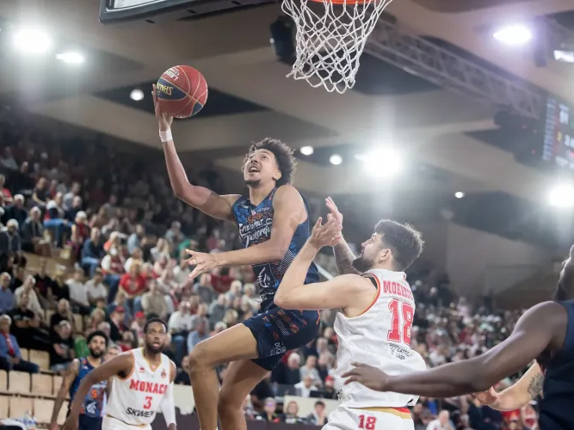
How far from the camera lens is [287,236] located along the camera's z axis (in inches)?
195

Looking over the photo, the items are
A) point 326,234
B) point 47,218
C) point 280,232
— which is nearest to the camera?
point 326,234

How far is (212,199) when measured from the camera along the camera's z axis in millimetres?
5488

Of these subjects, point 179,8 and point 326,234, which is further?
point 179,8

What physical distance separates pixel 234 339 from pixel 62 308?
310 inches

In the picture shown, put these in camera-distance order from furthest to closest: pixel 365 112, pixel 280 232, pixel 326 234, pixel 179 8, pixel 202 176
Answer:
pixel 202 176 > pixel 365 112 > pixel 179 8 > pixel 280 232 > pixel 326 234

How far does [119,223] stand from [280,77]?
439 cm

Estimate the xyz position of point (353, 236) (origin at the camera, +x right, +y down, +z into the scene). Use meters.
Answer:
(1.97, 0.63, 25.24)

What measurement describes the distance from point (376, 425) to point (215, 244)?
1410 cm

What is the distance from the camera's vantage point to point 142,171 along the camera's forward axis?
20.7 m

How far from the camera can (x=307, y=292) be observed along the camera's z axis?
163 inches

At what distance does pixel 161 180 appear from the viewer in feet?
67.8

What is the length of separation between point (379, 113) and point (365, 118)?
411 millimetres

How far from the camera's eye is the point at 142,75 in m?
16.9

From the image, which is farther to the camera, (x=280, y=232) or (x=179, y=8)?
(x=179, y=8)

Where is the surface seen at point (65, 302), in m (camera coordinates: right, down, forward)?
(-3.14, 1.24, 12.09)

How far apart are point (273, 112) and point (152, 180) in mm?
3423

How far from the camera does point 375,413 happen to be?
4.23m

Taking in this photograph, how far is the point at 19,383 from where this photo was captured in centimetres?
1061

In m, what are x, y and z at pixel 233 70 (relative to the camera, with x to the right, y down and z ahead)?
(-1.05, -2.83, 16.70)

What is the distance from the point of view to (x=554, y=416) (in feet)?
10.0

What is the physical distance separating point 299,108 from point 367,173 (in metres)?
5.27

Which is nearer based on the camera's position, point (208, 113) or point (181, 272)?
point (181, 272)
